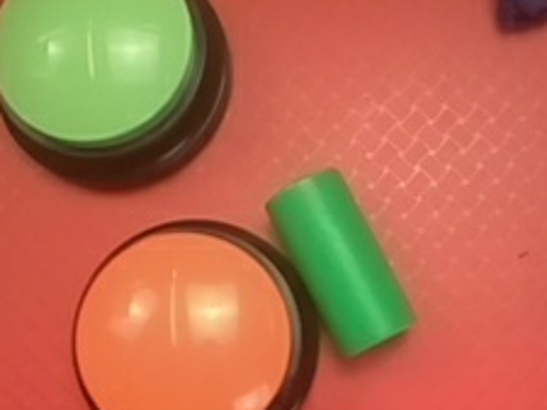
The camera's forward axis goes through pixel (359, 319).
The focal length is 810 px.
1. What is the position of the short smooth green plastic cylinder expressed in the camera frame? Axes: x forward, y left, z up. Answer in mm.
[274, 5, 21]
